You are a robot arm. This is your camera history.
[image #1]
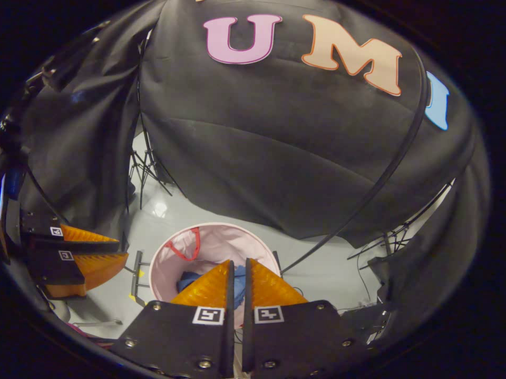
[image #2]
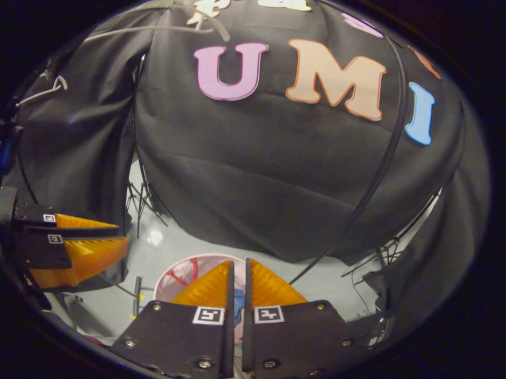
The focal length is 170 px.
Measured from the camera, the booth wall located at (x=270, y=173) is 62.0 centimeters away.
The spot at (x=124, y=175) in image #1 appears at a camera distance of 72.1 centimeters.
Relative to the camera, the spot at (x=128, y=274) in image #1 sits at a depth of 64.6 centimeters.
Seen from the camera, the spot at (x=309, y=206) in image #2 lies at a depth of 65.5 centimeters.
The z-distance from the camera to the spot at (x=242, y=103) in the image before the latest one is 49.2 centimeters.
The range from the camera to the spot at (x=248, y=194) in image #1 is 79.6 centimeters.
